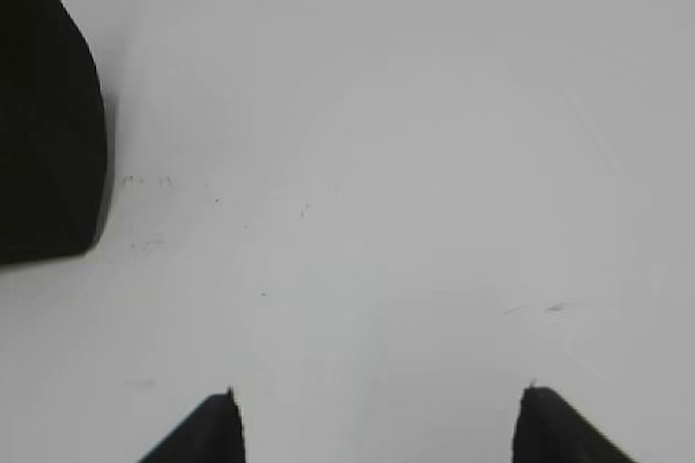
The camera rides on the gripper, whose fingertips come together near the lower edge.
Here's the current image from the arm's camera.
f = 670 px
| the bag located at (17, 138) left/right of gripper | Left |
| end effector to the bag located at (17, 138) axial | 25.8 centimeters |
